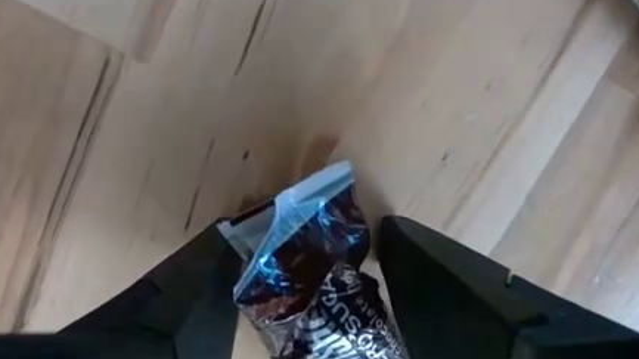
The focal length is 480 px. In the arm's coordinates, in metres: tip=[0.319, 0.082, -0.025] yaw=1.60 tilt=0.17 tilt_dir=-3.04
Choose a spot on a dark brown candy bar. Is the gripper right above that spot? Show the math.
Dark brown candy bar: at (315, 305)
Going straight down, the gripper lands at: (320, 234)
Error right in the picture ≈ -0.002 m
Error up in the picture ≈ -0.005 m
Picture right, in the arm's axes = (cos(yaw), sin(yaw)) = (cos(1.60), sin(1.60)) = (-0.029, 1.000)
Picture up, in the arm's axes = (-sin(yaw), cos(yaw)) = (-1.000, -0.029)
Move = error right × picture right + error up × picture up = -0.002 × (-0.029, 1.000) + (-0.005) × (-1.000, -0.029) = (0.005, -0.002) m
Target = tip + move = (0.319, 0.082) + (0.005, -0.002) = (0.324, 0.080) m
Distance to move = √(0.005² + (-0.002)²) = 0.005 m
Lined up (within 0.02 m)? 0.005 < 0.02, so yes
